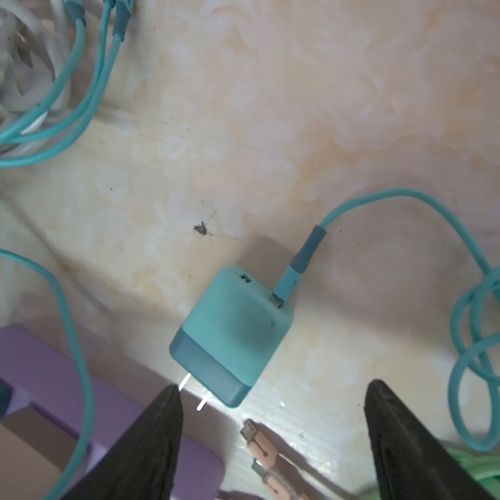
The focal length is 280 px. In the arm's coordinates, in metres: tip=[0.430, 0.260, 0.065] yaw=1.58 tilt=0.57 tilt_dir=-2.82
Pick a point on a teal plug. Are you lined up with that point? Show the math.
Teal plug: at (236, 327)
Going straight down, the gripper lands at: (289, 348)
Offset right in the image ≈ -0.021 m
Offset up in the image ≈ 0.015 m
Image right, in the arm's axes = (cos(yaw), sin(yaw)) = (cos(1.58), sin(1.58)) = (-0.009, 1.000)
Image up, in the arm's axes = (-sin(yaw), cos(yaw)) = (-1.000, -0.009)
Move = offset right × image right + offset up × image up = -0.021 × (-0.009, 1.000) + 0.015 × (-1.000, -0.009) = (-0.015, -0.021) m
Goal = tip + move = (0.430, 0.260) + (-0.015, -0.021) = (0.415, 0.239) m
Length of the move = √((-0.015)² + (-0.021)²) = 0.026 m
Lined up (within 0.02 m)? 0.026 ≥ 0.02, so no
